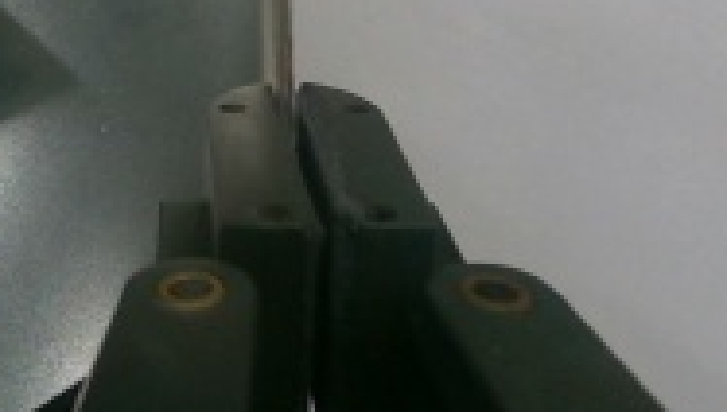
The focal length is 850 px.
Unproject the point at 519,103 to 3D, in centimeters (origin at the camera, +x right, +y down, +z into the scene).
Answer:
(4.6, -3.2, 26.5)

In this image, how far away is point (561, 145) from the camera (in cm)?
25.8

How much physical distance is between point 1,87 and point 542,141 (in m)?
0.178

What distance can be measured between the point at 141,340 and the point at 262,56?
6.2cm

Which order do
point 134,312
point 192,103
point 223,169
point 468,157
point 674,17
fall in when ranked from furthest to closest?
point 674,17 > point 468,157 > point 192,103 > point 223,169 > point 134,312

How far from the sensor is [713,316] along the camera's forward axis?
23.5 centimetres

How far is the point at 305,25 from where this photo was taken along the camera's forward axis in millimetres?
273

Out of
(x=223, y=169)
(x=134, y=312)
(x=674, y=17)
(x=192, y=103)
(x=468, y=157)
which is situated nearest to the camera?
(x=134, y=312)

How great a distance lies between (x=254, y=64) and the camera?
0.117m

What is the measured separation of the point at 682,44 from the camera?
0.283 m

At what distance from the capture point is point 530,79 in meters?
0.270

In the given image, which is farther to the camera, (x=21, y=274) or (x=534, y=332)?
(x=21, y=274)

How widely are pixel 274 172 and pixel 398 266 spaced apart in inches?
0.67

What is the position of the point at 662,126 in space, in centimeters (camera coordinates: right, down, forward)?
(8.6, -2.4, 26.5)

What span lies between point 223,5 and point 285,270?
0.054m

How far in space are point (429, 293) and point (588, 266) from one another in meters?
0.172

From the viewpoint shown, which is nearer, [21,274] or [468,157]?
[21,274]

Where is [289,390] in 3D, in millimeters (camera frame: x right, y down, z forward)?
(-7, 18, 83)

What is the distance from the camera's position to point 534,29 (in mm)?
281

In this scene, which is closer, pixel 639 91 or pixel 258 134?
pixel 258 134

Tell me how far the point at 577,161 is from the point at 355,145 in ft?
0.565

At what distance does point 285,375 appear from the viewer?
3.25 inches

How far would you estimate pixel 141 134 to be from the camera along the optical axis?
0.113m
